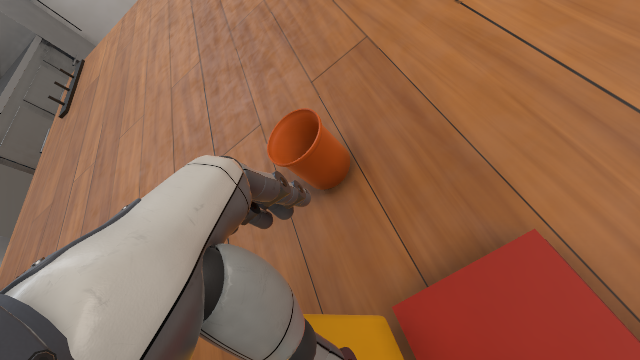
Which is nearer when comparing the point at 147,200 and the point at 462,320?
the point at 147,200

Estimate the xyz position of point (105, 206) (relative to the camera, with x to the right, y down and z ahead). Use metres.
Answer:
(-0.598, 0.074, 0.872)

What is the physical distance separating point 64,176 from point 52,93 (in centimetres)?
242.8

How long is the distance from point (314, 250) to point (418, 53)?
0.336m

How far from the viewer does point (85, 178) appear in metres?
1.055

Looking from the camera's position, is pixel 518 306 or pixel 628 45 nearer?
pixel 518 306

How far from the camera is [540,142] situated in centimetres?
33.5

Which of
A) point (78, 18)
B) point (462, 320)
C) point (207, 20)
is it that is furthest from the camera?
point (78, 18)

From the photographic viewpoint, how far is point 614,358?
20.4 cm

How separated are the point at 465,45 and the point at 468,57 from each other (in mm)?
24

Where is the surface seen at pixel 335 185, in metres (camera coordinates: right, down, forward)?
(0.022, 0.008, 0.451)

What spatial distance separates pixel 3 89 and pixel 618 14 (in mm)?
3675

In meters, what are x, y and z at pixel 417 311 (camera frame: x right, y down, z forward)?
(0.087, 0.118, 0.280)

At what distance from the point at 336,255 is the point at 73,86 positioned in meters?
2.017

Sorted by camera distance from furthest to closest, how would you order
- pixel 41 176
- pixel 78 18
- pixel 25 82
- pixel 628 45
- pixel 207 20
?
pixel 78 18 > pixel 25 82 > pixel 41 176 > pixel 207 20 > pixel 628 45

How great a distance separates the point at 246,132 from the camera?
2.121ft

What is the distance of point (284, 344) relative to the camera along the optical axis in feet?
0.341

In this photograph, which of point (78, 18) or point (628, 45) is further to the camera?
point (78, 18)

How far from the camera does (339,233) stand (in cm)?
42.3

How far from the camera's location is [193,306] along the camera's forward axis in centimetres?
7.8

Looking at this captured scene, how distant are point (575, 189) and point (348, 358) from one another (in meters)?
0.293

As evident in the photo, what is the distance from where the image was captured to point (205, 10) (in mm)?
1109

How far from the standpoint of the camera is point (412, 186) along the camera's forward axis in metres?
0.394
